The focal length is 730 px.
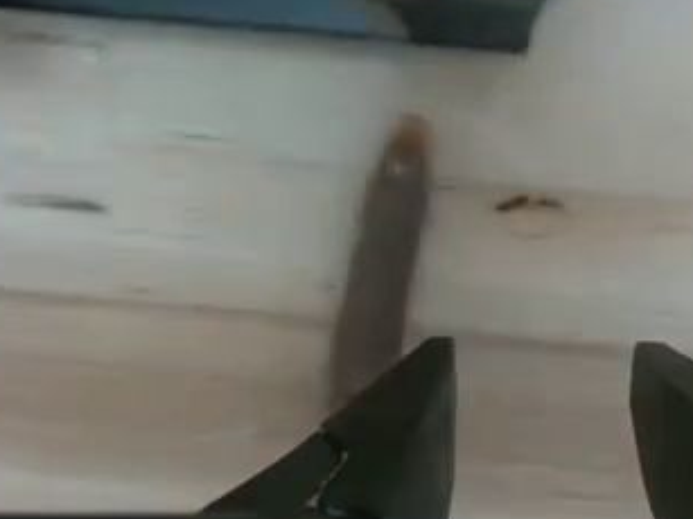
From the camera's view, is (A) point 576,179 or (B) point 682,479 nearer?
(B) point 682,479

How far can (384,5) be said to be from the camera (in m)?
0.108

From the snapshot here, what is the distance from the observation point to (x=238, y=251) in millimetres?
130

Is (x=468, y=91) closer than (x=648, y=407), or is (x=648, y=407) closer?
(x=648, y=407)

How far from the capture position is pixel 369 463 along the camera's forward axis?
68 mm

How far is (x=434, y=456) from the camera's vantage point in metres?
0.083

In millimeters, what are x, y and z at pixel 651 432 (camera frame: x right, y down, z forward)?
(40, 23, 91)

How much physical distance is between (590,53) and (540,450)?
0.229 feet

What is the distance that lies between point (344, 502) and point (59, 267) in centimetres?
9.0

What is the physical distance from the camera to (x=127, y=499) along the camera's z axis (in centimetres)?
14.4

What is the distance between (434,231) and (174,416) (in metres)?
0.058

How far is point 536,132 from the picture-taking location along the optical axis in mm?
117

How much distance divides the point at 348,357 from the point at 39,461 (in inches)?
2.39

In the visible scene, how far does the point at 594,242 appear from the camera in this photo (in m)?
0.119

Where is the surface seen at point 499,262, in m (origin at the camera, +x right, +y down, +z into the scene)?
(0.026, 0.001, 0.123)

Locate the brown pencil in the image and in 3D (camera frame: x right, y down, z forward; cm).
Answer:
(378,260), at (0.6, 0.0, 12.6)

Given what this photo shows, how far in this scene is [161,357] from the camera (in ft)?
0.448
